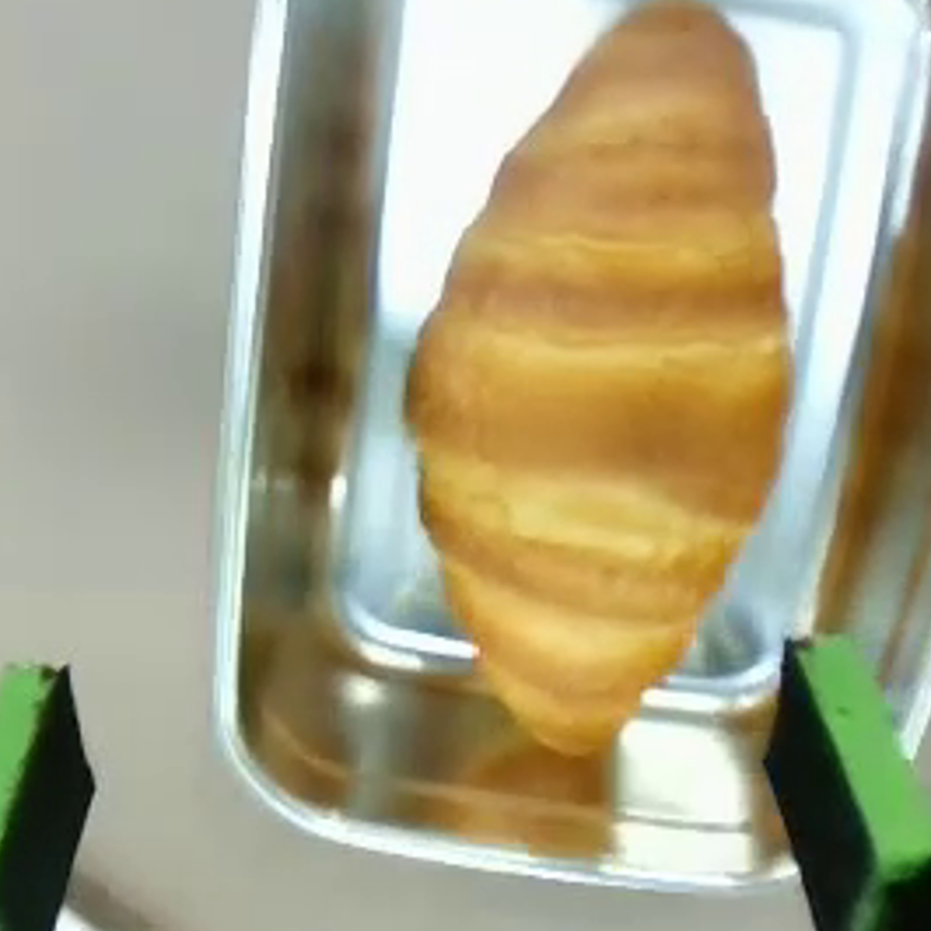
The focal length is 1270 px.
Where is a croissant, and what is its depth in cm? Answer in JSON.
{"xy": [596, 379], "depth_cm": 20.4}
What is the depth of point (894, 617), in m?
0.218
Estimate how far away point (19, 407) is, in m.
0.272
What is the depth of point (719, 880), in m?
0.217
